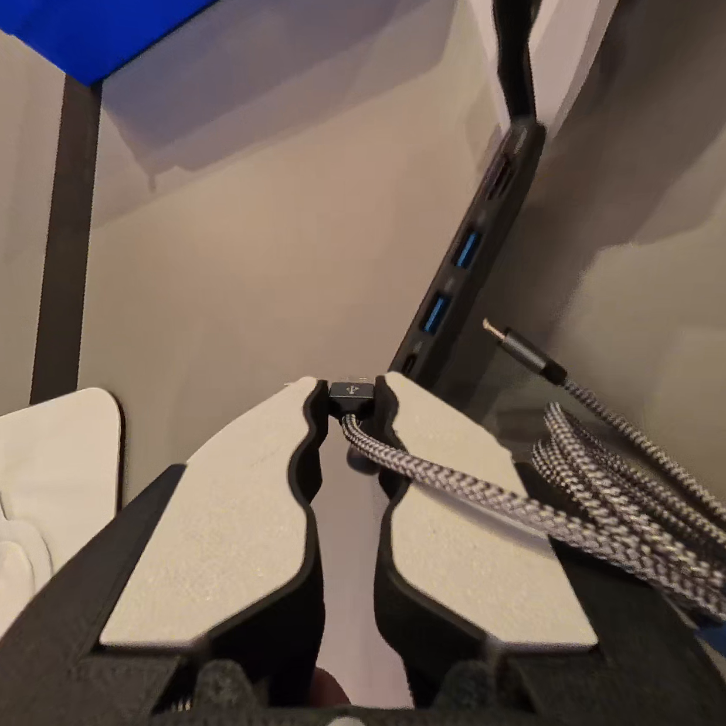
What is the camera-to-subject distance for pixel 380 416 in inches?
4.84

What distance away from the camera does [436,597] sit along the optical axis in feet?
0.21

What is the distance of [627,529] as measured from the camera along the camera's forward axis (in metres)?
0.13

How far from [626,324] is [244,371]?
6.24 inches

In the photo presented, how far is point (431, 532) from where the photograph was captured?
0.249 ft

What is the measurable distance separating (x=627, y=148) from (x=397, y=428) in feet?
0.47

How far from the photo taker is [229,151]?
278 millimetres

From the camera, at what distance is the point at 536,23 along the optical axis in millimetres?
149

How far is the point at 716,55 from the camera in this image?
176 millimetres

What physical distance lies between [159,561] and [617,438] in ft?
0.45

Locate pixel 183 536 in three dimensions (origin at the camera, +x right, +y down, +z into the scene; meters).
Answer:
(-0.030, 0.029, 0.074)

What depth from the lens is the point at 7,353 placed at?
0.33m

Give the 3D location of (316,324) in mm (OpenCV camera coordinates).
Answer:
(-21, -15, 216)

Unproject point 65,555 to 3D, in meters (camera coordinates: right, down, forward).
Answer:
(-0.159, 0.104, 0.237)

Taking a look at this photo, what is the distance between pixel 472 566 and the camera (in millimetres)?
70

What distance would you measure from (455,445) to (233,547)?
49 mm
